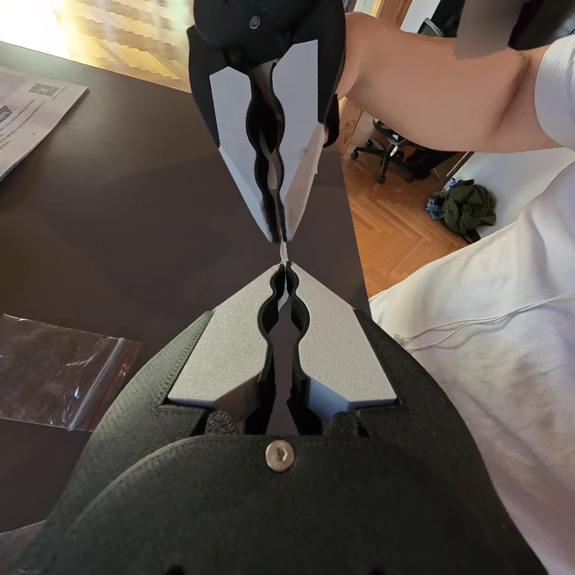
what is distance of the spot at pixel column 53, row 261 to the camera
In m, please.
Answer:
Approx. 0.164m
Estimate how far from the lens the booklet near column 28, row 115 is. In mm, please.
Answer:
Approx. 227mm
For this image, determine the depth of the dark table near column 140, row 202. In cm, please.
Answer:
Approx. 20.7cm
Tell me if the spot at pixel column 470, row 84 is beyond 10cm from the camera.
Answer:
Yes
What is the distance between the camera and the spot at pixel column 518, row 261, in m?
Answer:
Approx. 0.194m
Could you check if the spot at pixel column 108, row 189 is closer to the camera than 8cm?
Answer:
No
